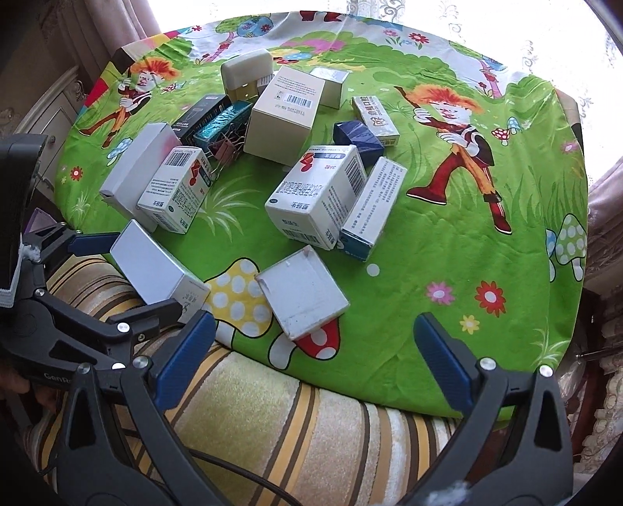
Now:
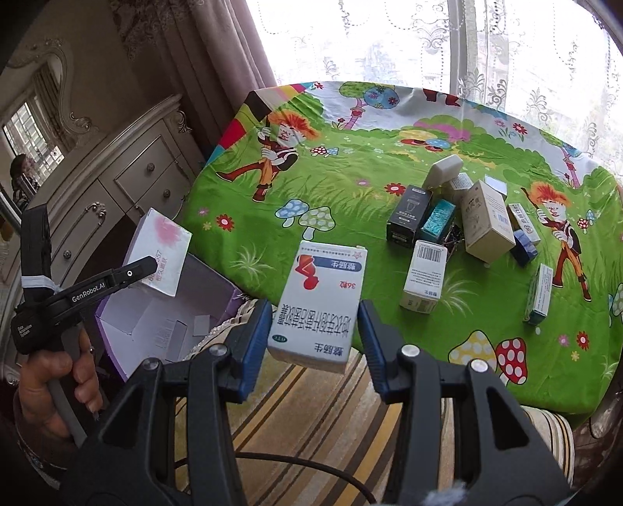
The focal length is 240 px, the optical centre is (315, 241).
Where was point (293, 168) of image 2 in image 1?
[141, 110]
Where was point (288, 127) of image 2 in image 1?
[148, 73]
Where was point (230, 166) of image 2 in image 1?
[91, 121]
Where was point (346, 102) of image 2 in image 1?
[218, 38]
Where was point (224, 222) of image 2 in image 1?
[75, 173]
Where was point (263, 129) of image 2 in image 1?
[125, 80]
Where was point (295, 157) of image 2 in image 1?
[148, 99]
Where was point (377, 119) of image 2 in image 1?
[242, 47]
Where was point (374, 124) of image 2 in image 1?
[237, 52]
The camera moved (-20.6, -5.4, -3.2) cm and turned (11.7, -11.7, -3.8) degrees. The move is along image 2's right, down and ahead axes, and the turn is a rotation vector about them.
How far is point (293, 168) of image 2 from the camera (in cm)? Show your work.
Match in image 1: (141, 110)
Lens distortion: too large to triangulate
Depth ≈ 46.3 cm
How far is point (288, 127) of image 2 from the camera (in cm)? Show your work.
Match in image 1: (148, 73)
Lens distortion: too large to triangulate
Depth ≈ 50.7 cm
